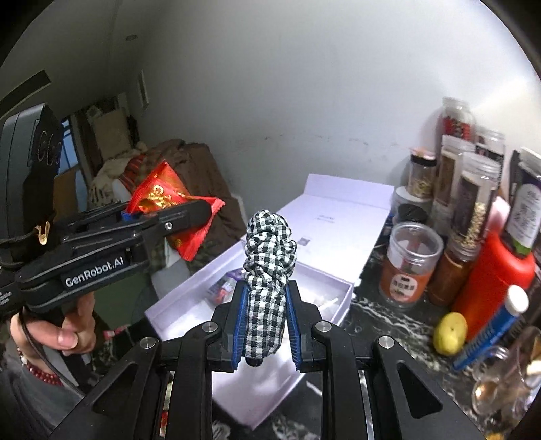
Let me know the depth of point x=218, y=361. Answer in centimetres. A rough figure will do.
6 centimetres
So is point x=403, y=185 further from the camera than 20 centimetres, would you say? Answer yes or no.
Yes
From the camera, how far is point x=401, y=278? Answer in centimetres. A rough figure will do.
24 centimetres
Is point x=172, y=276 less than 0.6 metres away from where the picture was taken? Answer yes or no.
No
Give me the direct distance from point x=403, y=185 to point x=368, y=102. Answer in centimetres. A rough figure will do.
20 centimetres
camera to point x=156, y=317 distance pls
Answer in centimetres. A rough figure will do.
27 centimetres
